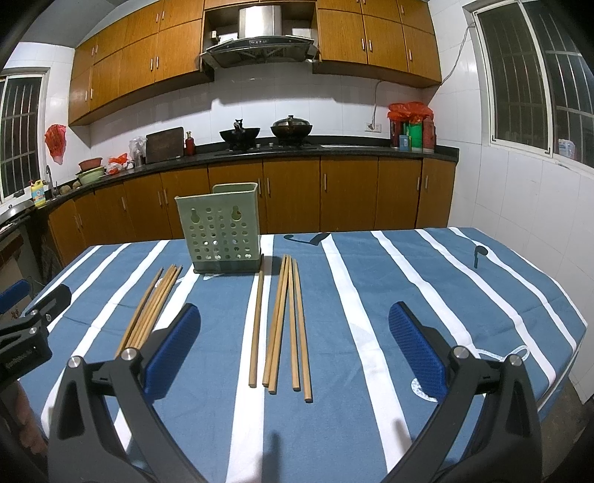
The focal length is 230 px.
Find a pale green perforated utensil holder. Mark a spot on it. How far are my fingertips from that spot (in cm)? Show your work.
Where the fingertips would meet: pixel (297, 305), depth: about 12.9 cm
Pale green perforated utensil holder: pixel (222, 228), depth: about 35.2 cm
Forward = object depth - fingertip depth = 35.2 - 12.9 = 22.3 cm
Right of the fingertips: about -11.8 cm
Down from the fingertips: about -5.9 cm
Distance = sqrt(forward^2 + right^2 + down^2) = sqrt(22.3^2 + (-11.8)^2 + (-5.9)^2) = 25.9 cm
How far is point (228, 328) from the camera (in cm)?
26.9
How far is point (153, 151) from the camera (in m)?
1.728
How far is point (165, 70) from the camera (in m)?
1.185
